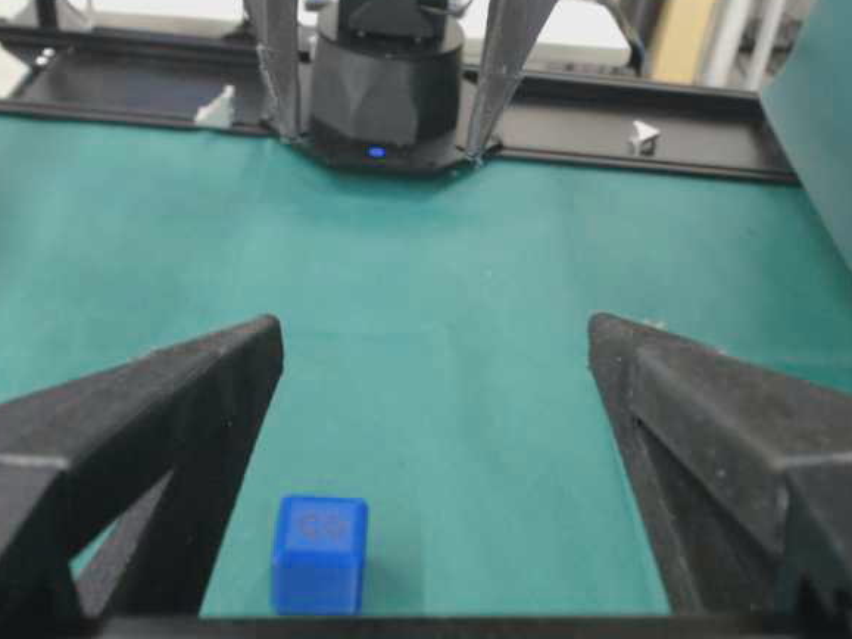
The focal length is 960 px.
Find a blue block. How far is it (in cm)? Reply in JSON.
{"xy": [321, 552], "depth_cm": 40.0}
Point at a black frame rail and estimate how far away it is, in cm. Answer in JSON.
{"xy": [677, 139], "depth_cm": 82.9}
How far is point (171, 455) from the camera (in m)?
0.111
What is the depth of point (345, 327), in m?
0.582
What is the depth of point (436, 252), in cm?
65.8
